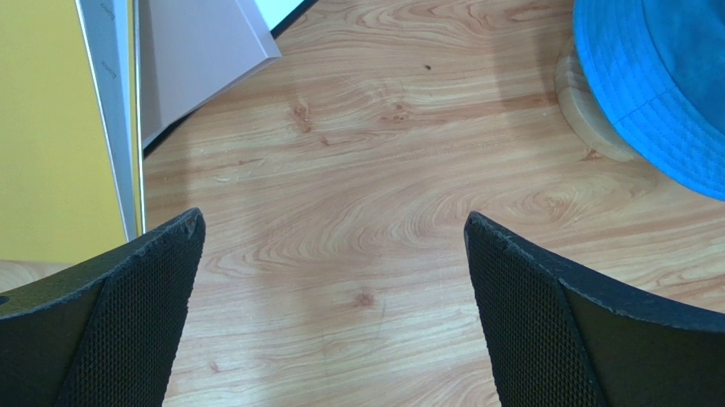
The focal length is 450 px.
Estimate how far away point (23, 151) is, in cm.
27.8
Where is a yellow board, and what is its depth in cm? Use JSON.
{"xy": [3, 185], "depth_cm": 29.0}
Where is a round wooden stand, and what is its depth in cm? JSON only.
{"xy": [588, 122], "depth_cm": 41.9}
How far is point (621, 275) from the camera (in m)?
0.412
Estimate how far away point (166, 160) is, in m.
0.388
